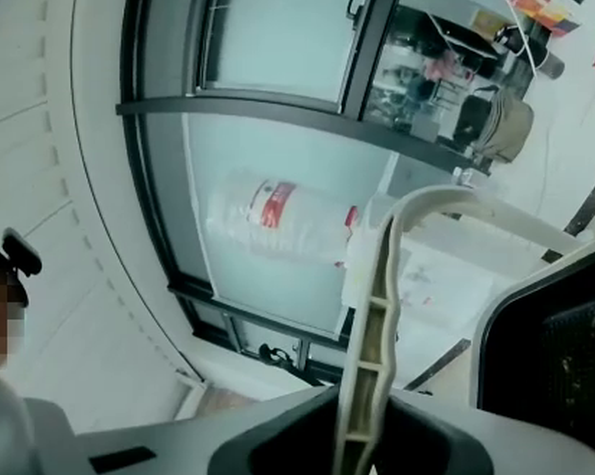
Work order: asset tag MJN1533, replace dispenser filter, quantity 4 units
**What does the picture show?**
It shows a tilted indoor view with a big clear bottle with a red and white label, dark-framed glass, a pale curved plastic piece up close and a partly visible person at the left edge.

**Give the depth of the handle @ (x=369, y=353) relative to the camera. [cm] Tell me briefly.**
Roughly 8.1cm.

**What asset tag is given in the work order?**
The asset tag is MJN1533.

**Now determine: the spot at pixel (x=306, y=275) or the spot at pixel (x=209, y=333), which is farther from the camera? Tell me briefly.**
The farther one is the spot at pixel (x=209, y=333).

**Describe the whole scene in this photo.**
The view is tilted sideways and shows an indoor space with dark-framed glass panels and a large clear bottle with a red and white label on what looks like a white dispenser. A pale, curved plastic handle-like piece rises in the foreground, beside a black container-like object. Assorted items, including a tan cap, sit near the upper right, and part of a person with a blurred face shows at the left edge.

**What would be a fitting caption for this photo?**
A sideways view of a large clear water bottle in front of dark-framed glass panels.

